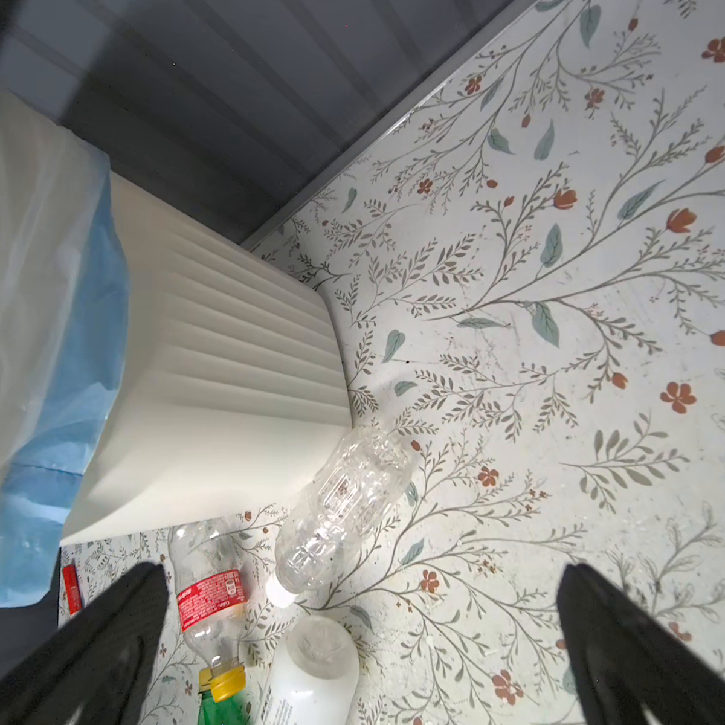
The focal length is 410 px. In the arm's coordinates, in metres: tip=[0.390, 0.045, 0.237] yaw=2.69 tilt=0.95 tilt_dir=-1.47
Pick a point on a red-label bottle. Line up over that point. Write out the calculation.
Red-label bottle: pixel (209, 597)
Spot straight below the gripper: (559, 520)
Gap right in the picture: about -0.311 m
Gap up in the picture: about -0.072 m
Picture right, in the arm's axes = (cos(yaw), sin(yaw)) = (cos(2.69), sin(2.69)) = (-0.900, 0.436)
Picture up, in the arm's axes = (-sin(yaw), cos(yaw)) = (-0.436, -0.900)
Move = gap right * picture right + gap up * picture up = -0.311 * (-0.900, 0.436) + (-0.072) * (-0.436, -0.900) = (0.311, -0.071) m
Goal = tip + move = (0.390, 0.045) + (0.311, -0.071) = (0.701, -0.026) m
Length of the move = sqrt(0.311^2 + (-0.071)^2) = 0.319 m
Already lined up (within 0.02 m)? 0.319 >= 0.02, so no
